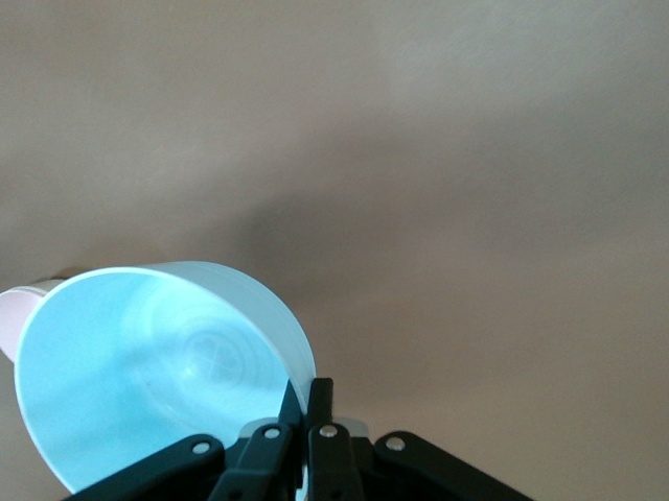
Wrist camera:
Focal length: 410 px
Query: how far apart point (109, 158) and point (99, 219)
(in mm) No need to be exact.
Result: About 73 mm.
Query: For point (217, 314) and point (273, 237), whose distance to the camera is larger?
Result: Point (273, 237).
Query: From where the camera stands, is point (260, 408) or point (109, 158) closer?
Result: Point (260, 408).
Query: how far is point (169, 146) from point (130, 189) in real life
(in mm) No need to be exact.
Result: About 70 mm.
Query: What's the z-distance of point (169, 146) from the camera? (in mm) No need to be exact.
Result: About 387 mm.
Query: Quick one: depth of point (130, 189)? (in mm) No need to be exact.
Result: About 414 mm.
Query: Given 300 mm, is point (99, 219) nearer the camera than that?
Result: No.
